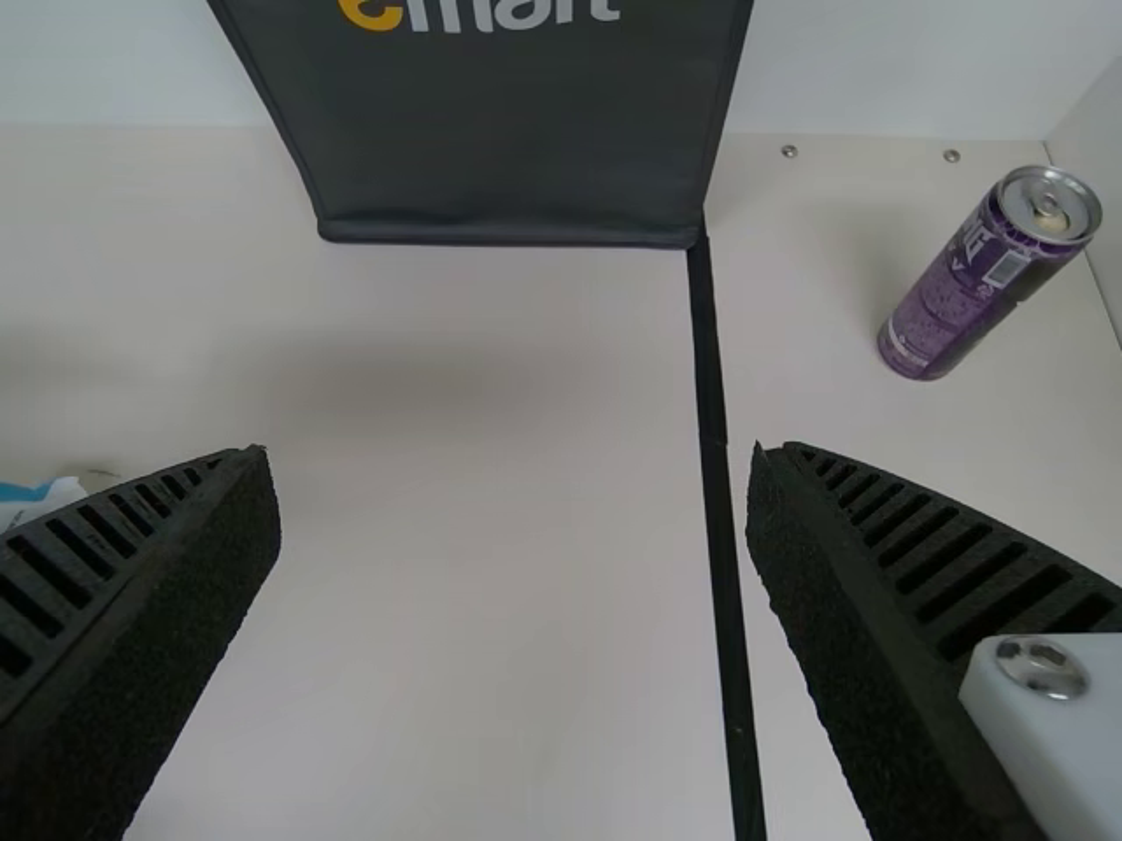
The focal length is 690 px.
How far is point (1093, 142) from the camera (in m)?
0.548
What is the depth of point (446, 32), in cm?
38.7
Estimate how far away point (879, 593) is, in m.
0.078
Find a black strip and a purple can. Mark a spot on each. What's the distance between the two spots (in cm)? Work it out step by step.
Black strip: at (714, 456), depth: about 46.7 cm
Purple can: at (986, 274), depth: about 39.2 cm
Gap in the image plane: about 17.8 cm
Depth gap = 46.7 - 39.2 = 7.5 cm
Straight-line distance = sqrt(gap in the image plane^2 + depth gap^2) = sqrt(17.8^2 + 7.5^2) = 19.3 cm
